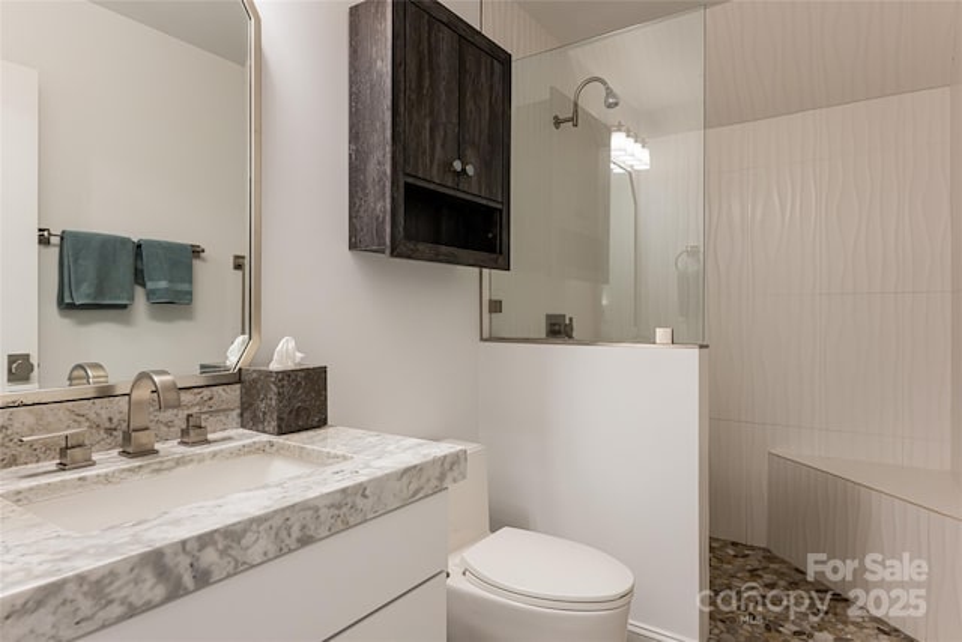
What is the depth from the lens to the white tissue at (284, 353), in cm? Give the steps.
Edges: (272, 354), (304, 354)
Physical span across the view ≈ 7.6 cm
Apparent span = 304 - 272 = 32 px
Focal length ≈ 560 px
Distance from the camera = focal length * physical span / apparent span = 560 * 7.6 / 32 = 133.0 cm
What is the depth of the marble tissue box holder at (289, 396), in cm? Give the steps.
Edges: (239, 400), (328, 400)
Physical span across the view ≈ 20.7 cm
Apparent span = 328 - 239 = 89 px
Distance from the camera = focal length * physical span / apparent span = 560 * 20.7 / 89 = 130.2 cm
